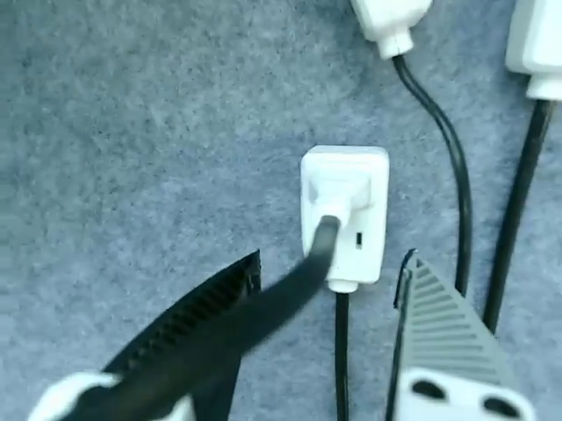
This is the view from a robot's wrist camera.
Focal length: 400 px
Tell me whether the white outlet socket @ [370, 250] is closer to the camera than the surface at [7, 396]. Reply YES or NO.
YES
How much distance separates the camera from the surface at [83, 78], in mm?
157
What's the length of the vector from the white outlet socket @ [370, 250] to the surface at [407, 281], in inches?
1.1
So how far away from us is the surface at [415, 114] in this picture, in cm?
13.9
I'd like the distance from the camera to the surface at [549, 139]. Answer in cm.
13.4
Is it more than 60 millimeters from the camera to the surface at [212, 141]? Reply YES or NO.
YES
